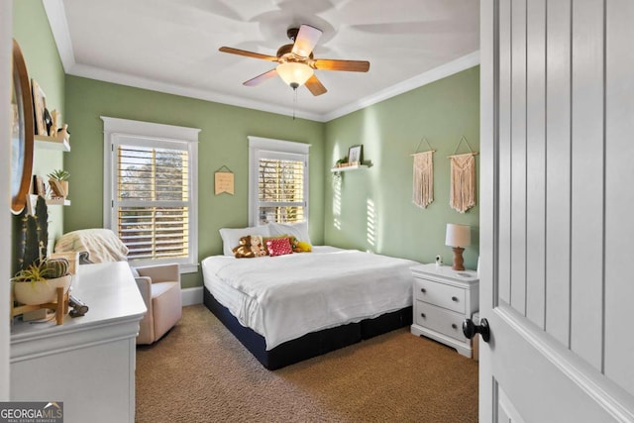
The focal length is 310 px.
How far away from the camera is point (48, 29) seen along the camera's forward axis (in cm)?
230

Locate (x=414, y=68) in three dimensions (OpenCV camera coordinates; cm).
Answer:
(106, -155, 339)

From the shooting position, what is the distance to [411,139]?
379cm

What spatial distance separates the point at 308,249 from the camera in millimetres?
4297

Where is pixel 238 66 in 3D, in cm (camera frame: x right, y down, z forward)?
(-84, -155, 334)

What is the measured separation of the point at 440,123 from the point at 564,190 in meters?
3.22

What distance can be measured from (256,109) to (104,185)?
2176 millimetres

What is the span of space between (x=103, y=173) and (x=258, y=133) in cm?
200

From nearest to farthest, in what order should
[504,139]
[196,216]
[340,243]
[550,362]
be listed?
[550,362] < [504,139] < [196,216] < [340,243]

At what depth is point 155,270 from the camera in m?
3.30

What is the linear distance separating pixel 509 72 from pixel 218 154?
3.95 meters

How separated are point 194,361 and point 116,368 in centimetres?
152

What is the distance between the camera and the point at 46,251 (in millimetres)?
1391

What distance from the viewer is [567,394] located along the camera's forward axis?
1.72ft

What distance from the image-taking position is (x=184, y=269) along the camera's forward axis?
3965 millimetres

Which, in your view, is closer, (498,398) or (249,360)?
(498,398)

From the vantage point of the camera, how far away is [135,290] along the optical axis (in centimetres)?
155

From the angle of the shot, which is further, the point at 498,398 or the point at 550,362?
the point at 498,398

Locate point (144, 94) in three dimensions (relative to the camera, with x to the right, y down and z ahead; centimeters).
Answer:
(-206, -140, 372)

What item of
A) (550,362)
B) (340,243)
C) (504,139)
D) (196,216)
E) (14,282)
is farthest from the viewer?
(340,243)

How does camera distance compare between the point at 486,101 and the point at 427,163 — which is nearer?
the point at 486,101

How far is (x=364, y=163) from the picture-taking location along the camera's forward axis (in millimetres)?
4461

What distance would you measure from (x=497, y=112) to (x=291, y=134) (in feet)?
14.1
